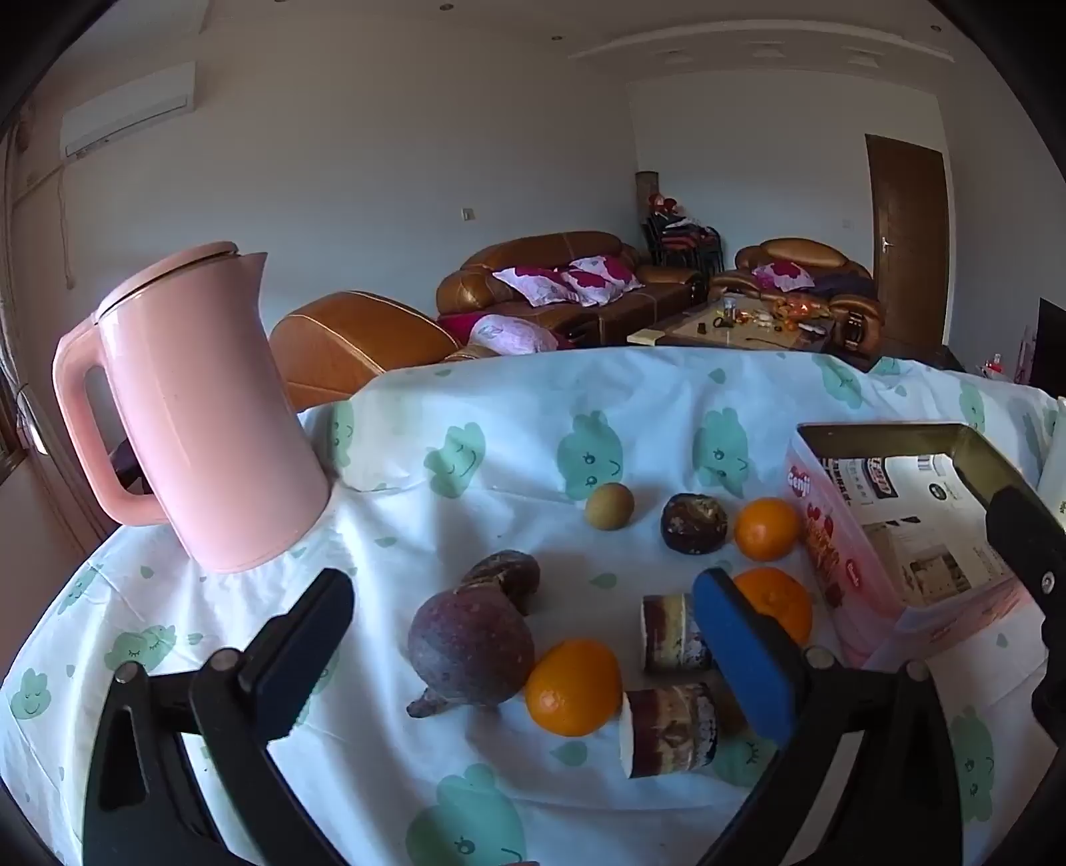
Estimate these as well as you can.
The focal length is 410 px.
<question>With columns numbered from the left edge, is the column shift that would bring the pink kettle to the centre negative or positive?
a) negative
b) positive</question>
<answer>b)</answer>
<question>Asked which side of the small tan round fruit located at 608,509 the pink kettle is on, which answer would be the truth, left or right?
a) left
b) right</question>
<answer>a)</answer>
<question>With two side-by-side cameras at this spot, which would have the smaller pixel offset between views: the round purple root-like fruit located at 468,639 or the dark brown fruit located at 693,524?
a) the dark brown fruit
b) the round purple root-like fruit</question>
<answer>a)</answer>
<question>Would the dark brown fruit located at 693,524 need a longer hook than the round purple root-like fruit located at 468,639 to pull it in to the camera?
a) no
b) yes</question>
<answer>b)</answer>
<question>If the wrist camera rolled 180 degrees about its lens axis, on which side of the dark brown fruit located at 693,524 would the round purple root-like fruit located at 468,639 appear, right or left?
a) right
b) left</question>
<answer>a)</answer>
